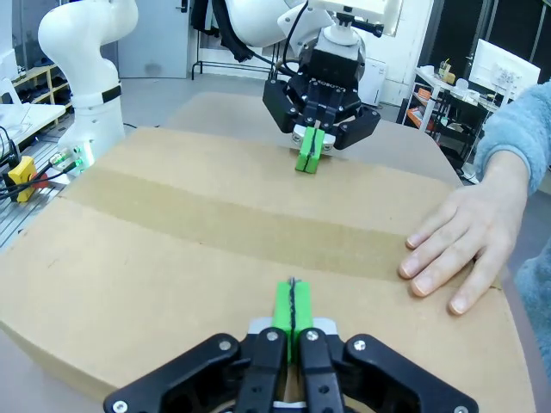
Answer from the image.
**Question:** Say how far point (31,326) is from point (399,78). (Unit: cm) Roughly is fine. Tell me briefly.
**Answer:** The actual distance between point (31,326) and point (399,78) is close to 434 cm.

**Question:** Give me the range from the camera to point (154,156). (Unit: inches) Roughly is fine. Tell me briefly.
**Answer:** Point (154,156) is at a depth of 10 in.

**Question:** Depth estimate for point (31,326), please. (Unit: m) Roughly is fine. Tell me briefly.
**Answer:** The distance from the camera to point (31,326) is 0.11 m.

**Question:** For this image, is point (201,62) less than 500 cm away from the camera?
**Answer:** yep

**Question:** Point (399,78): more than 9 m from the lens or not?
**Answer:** nope

